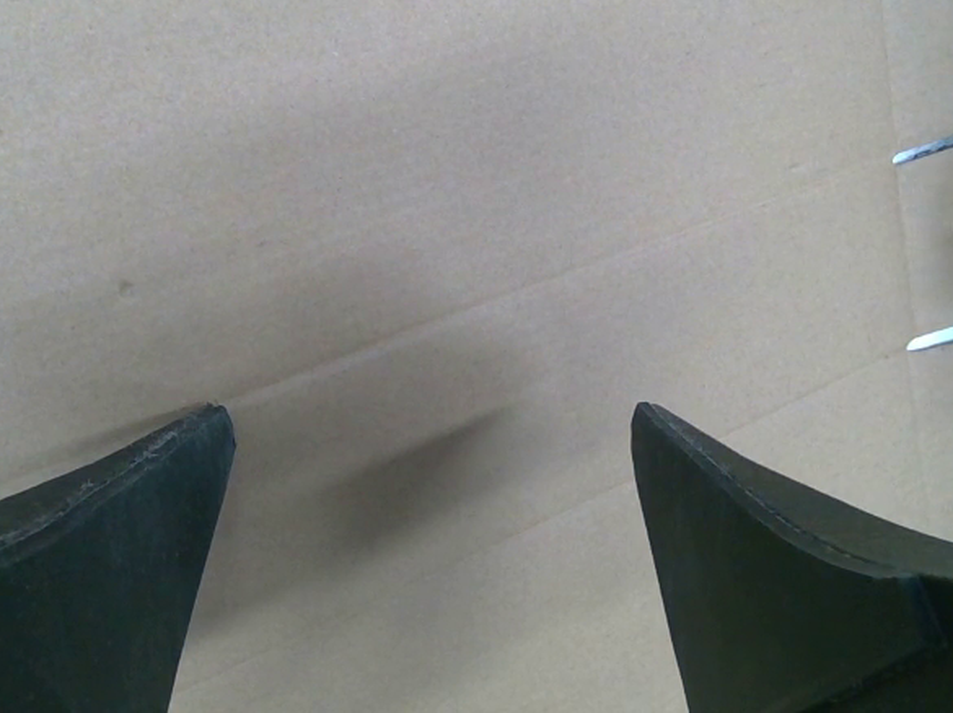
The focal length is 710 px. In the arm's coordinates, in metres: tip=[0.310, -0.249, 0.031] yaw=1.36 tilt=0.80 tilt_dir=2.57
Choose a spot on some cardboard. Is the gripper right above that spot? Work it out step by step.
Cardboard: at (424, 196)
Where the gripper would land: (405, 401)
Offset right in the picture ~ 0.004 m
Offset up in the picture ~ 0.048 m
Picture right, in the arm's axes = (cos(yaw), sin(yaw)) = (cos(1.36), sin(1.36)) = (0.209, 0.978)
Picture up, in the arm's axes = (-sin(yaw), cos(yaw)) = (-0.978, 0.209)
Move = offset right * picture right + offset up * picture up = 0.004 * (0.209, 0.978) + 0.048 * (-0.978, 0.209) = (-0.046, 0.014) m
Target = tip + move = (0.310, -0.249) + (-0.046, 0.014) = (0.264, -0.235) m
Length of the move = sqrt((-0.046)**2 + 0.014**2) = 0.048 m
Lined up (within 0.02 m)? 0.048 >= 0.02, so no
